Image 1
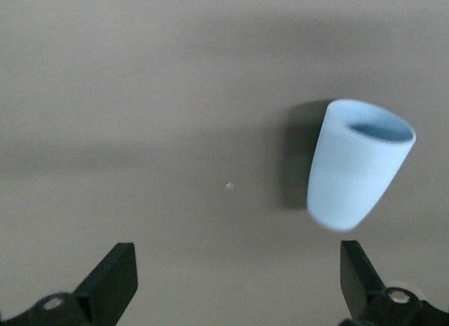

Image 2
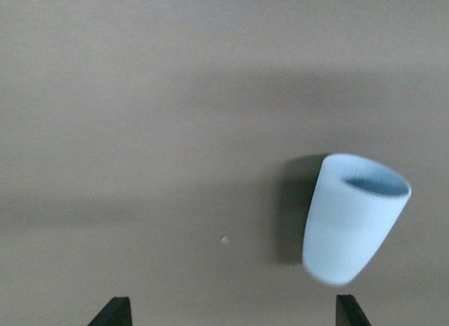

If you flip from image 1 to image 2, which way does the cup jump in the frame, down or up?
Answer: down
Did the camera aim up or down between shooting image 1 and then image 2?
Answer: up
